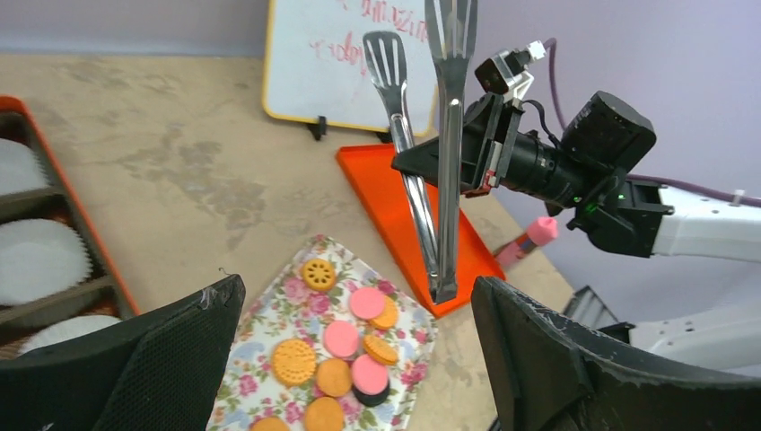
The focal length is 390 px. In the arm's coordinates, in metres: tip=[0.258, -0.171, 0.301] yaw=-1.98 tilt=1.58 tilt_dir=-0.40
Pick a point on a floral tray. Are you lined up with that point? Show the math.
Floral tray: pixel (292, 312)
Spot straight below the gripper: below the picture
Gap right in the picture ≈ 0.048 m
Gap up in the picture ≈ 0.142 m
Picture right, in the arm's axes = (cos(yaw), sin(yaw)) = (cos(-1.98), sin(-1.98)) = (-0.398, -0.917)
Picture up, in the arm's axes = (-sin(yaw), cos(yaw)) = (0.917, -0.398)
Move = gap right * picture right + gap up * picture up = 0.048 * (-0.398, -0.917) + 0.142 * (0.917, -0.398) = (0.111, -0.101) m
New position = tip + move = (0.258, -0.171) + (0.111, -0.101) = (0.369, -0.272) m
Length of the move = sqrt(0.111^2 + (-0.101)^2) = 0.150 m
Lined up (within 0.02 m)? 0.150 >= 0.02, so no
